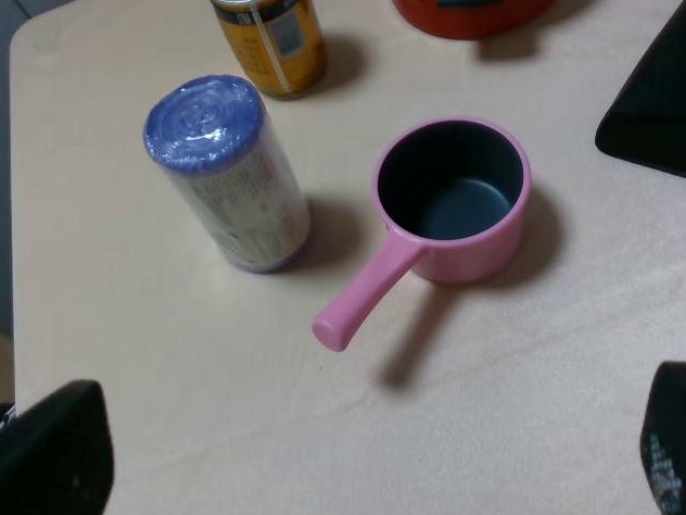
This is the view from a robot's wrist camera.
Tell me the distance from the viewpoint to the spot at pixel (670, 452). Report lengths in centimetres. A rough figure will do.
11 cm.
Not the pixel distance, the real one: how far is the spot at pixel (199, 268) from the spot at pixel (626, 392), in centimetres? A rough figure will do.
26 cm.
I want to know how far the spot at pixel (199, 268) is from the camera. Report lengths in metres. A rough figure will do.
0.43 m.
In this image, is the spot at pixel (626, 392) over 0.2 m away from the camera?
Yes.
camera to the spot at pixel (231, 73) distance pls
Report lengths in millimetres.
528 mm.
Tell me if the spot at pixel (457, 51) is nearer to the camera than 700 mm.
Yes.
